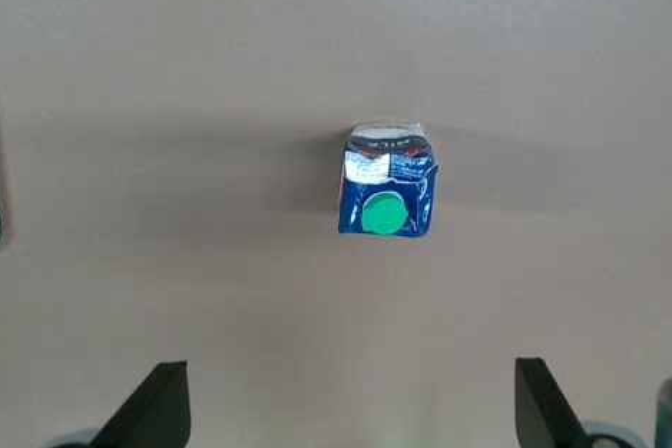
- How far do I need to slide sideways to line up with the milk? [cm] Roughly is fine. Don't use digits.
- one centimetre right
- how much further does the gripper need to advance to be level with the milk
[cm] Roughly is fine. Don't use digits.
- twenty-five centimetres
